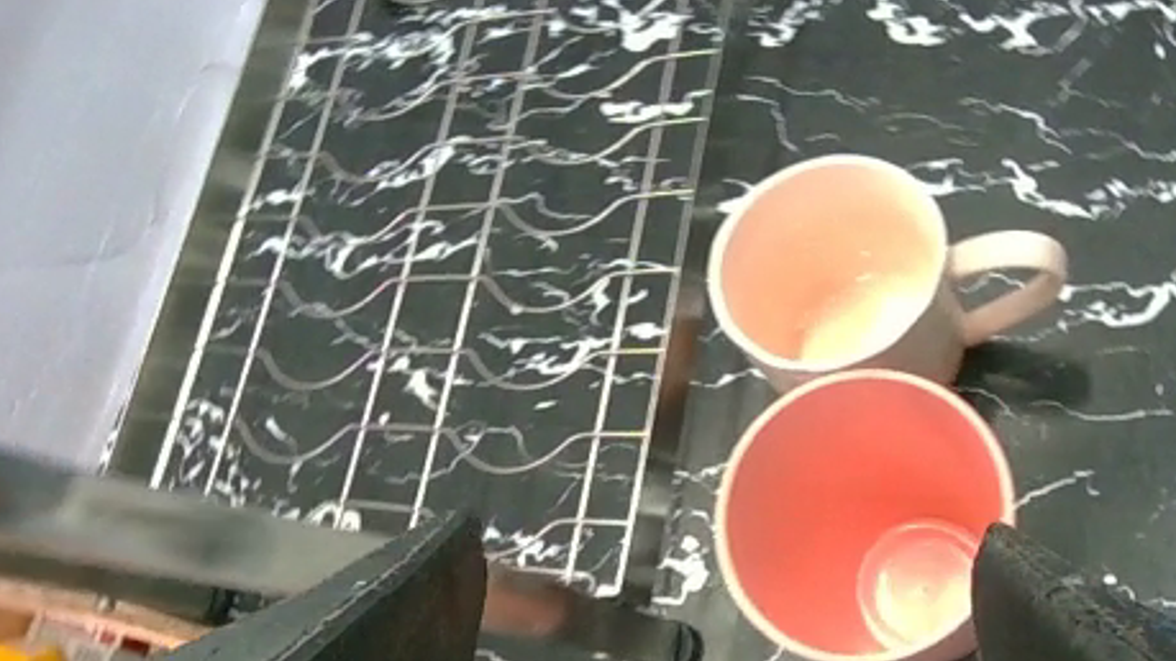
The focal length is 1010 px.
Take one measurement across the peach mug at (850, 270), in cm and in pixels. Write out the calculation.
Actual size ≈ 12.9 cm
Edges: (707, 277), (1066, 260)
Apparent size = √((1066 − 707)² + (277 − 260)²) = 359 px
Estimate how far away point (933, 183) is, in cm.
46.3
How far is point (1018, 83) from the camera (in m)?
0.466
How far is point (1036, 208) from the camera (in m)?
0.442
